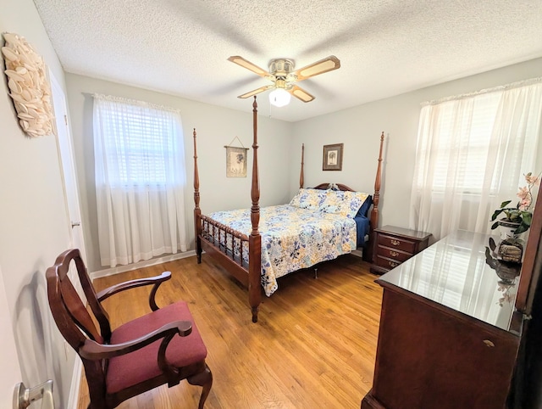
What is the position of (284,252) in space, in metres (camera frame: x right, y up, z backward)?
(0.15, -0.51, -2.28)

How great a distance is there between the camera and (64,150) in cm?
193

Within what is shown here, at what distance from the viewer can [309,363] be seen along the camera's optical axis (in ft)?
5.27

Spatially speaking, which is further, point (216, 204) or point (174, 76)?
point (216, 204)

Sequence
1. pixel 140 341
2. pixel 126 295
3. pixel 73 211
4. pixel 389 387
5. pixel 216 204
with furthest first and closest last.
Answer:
pixel 216 204 > pixel 126 295 > pixel 73 211 > pixel 389 387 > pixel 140 341

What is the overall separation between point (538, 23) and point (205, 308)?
3.56 m

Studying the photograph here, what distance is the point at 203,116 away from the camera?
3428 millimetres

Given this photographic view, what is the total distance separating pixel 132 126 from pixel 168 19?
167cm

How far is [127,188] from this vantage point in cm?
282

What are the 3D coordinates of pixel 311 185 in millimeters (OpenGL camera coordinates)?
(806, 382, -4309)

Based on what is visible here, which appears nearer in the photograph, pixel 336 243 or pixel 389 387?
pixel 389 387

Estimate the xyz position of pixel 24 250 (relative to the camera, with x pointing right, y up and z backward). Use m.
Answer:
(-0.98, -0.18, -0.86)

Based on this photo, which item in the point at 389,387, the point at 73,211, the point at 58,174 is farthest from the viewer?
the point at 73,211

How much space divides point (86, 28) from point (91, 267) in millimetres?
2609

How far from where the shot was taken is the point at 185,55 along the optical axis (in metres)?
2.02

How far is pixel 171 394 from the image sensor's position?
4.57ft

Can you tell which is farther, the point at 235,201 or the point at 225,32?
the point at 235,201

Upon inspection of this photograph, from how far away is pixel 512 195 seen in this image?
215cm

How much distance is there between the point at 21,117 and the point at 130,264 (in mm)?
2598

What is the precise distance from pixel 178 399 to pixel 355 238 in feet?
8.35

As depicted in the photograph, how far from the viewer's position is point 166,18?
155 cm

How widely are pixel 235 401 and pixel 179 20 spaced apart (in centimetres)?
262

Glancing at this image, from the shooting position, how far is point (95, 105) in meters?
2.54
